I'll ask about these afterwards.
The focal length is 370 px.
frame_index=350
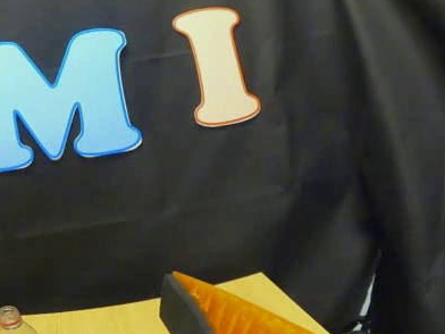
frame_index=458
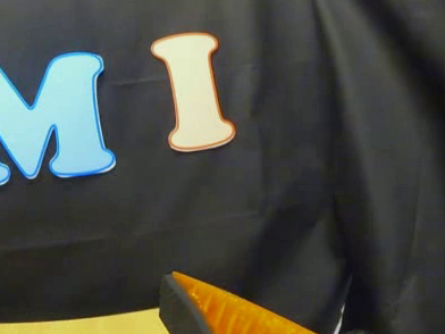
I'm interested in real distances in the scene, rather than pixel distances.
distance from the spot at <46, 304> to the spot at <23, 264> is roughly 13.1 cm
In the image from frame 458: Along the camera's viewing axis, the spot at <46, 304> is 73.2 cm out.
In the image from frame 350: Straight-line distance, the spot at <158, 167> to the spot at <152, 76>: 22.1 cm.
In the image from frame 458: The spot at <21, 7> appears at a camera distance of 64.6 cm.
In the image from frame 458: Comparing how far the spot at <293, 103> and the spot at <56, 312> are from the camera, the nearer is the spot at <56, 312>.
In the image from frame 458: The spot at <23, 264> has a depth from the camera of 70.0 cm.
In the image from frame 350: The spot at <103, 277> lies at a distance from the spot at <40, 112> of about 43.7 cm.
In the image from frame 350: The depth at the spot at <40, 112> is 65.5 cm.
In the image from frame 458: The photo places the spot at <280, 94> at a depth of 92.1 cm.
